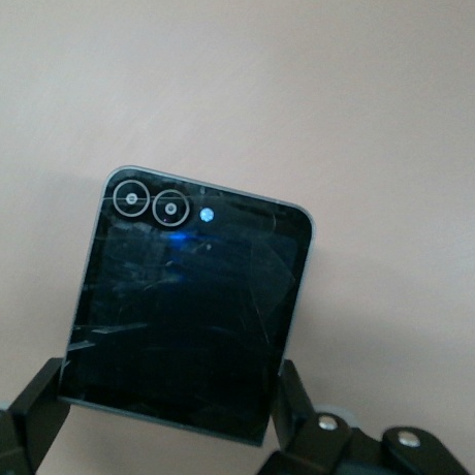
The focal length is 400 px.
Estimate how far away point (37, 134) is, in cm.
19.1
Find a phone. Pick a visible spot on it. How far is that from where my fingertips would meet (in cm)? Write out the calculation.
Where the fingertips would meet: at (173, 374), depth ≈ 16.4 cm
Phone: at (195, 263), depth ≈ 13.8 cm
Ahead = object depth − fingertip depth = 13.8 − 16.4 = -2.6 cm
Right of the fingertips ≈ 0.9 cm
Down from the fingertips ≈ -4.8 cm
Distance = √(ahead² + right² + down²) = √((-2.6)² + 0.9² + (-4.8)²) = 5.5 cm
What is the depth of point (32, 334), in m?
0.188
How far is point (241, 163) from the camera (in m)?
0.189
